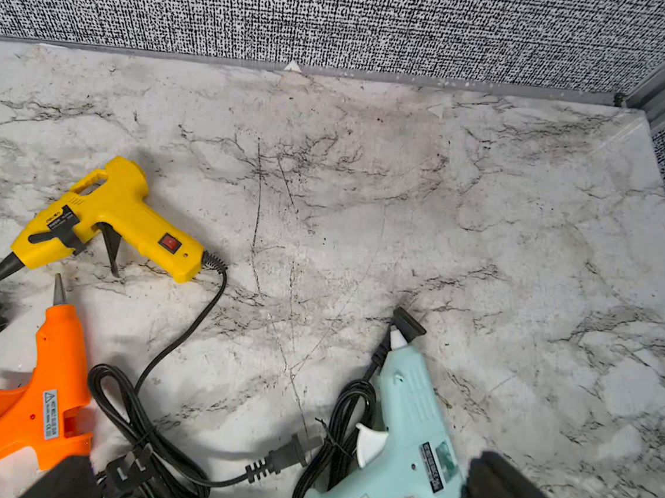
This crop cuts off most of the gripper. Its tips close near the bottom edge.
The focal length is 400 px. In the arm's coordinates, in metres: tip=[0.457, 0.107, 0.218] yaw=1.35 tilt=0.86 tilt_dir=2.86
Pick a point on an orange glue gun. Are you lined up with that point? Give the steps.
Orange glue gun: pixel (48, 402)
Where the gripper would land if lowered straight down: (261, 447)
Gap right in the image ≈ -0.144 m
Gap up in the image ≈ 0.025 m
Image right, in the arm's axes = (cos(yaw), sin(yaw)) = (cos(1.35), sin(1.35)) = (0.219, 0.976)
Image up, in the arm's axes = (-sin(yaw), cos(yaw)) = (-0.976, 0.219)
Move = gap right × image right + gap up × image up = -0.144 × (0.219, 0.976) + 0.025 × (-0.976, 0.219) = (-0.056, -0.135) m
New position = tip + move = (0.457, 0.107) + (-0.056, -0.135) = (0.401, -0.028) m
Length of the move = √((-0.056)² + (-0.135)²) = 0.146 m
Lined up (within 0.02 m)? 0.146 ≥ 0.02, so no
